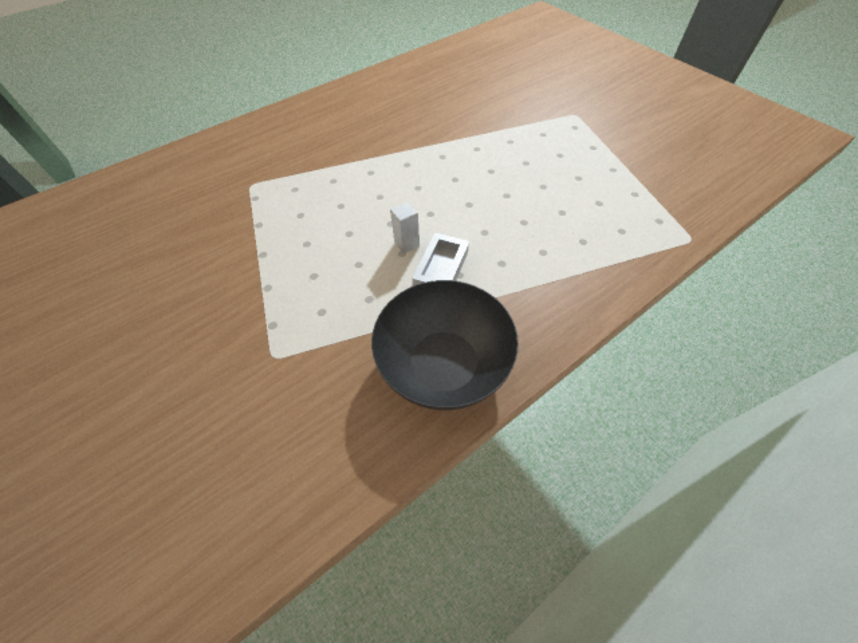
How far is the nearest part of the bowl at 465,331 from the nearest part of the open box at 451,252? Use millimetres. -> 19
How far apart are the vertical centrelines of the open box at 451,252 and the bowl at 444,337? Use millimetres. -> 126
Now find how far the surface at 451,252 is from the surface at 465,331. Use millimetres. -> 115
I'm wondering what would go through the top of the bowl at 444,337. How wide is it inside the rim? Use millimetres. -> 139
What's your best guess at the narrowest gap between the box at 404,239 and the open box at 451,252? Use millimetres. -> 17
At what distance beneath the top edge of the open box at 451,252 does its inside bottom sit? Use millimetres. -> 13
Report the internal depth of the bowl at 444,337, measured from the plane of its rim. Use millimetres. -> 49
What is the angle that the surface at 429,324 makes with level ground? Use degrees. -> 37
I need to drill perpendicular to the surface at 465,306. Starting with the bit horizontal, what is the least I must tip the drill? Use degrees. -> 36
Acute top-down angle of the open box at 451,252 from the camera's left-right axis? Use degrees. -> 69
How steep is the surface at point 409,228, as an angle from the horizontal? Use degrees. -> 90
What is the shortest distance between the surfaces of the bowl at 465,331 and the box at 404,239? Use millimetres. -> 90
